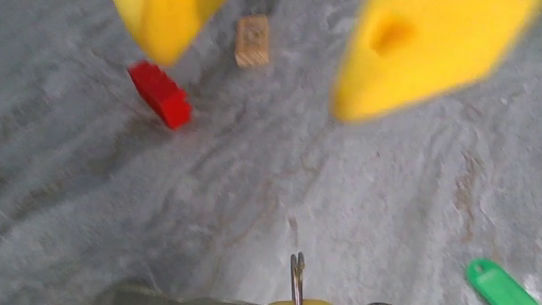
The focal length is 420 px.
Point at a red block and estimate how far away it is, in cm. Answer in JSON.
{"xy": [155, 87], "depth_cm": 34.7}
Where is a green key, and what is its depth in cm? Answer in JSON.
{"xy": [488, 277], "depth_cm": 25.2}
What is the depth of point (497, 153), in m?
0.312
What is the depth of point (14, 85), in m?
0.418
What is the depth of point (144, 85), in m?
0.348
